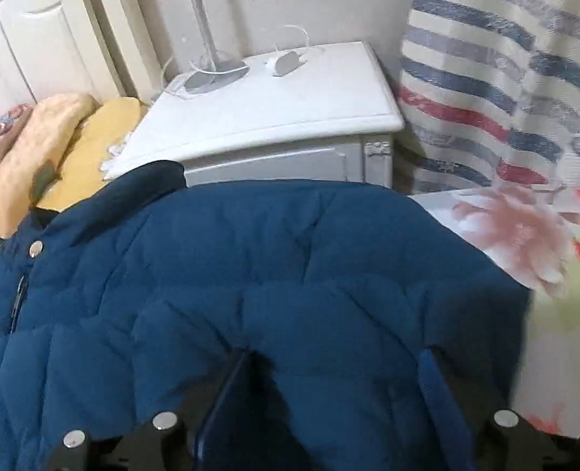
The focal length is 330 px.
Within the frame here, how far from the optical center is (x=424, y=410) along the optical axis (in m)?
0.090

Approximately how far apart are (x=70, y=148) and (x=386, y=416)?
905mm

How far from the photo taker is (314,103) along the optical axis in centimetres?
55.4

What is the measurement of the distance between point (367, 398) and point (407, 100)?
571 millimetres

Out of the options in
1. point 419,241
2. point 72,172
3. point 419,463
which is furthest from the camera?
point 72,172

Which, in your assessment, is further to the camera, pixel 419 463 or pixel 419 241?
pixel 419 241

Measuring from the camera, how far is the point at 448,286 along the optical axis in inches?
4.58

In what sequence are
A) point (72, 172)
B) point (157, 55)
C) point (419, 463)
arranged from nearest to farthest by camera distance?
point (419, 463) < point (72, 172) < point (157, 55)

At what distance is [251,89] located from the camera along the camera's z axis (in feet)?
2.073

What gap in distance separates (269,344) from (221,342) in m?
0.018

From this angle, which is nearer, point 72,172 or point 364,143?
point 364,143

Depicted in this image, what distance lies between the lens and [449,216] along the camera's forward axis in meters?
0.172

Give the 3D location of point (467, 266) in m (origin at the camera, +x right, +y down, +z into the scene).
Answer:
(0.073, 0.012, 0.125)

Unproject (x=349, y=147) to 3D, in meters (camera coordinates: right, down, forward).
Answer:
(0.093, -0.143, 0.523)

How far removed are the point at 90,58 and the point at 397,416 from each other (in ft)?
3.319

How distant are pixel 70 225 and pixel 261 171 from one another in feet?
1.301

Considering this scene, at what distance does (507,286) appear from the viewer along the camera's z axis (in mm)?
113

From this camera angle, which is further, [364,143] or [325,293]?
[364,143]

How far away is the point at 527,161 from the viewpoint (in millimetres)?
375

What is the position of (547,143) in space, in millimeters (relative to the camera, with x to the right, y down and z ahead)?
(332, -136, 337)

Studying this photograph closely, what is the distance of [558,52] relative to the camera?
246mm

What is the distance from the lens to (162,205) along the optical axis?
0.654ft

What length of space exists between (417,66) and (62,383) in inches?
23.73
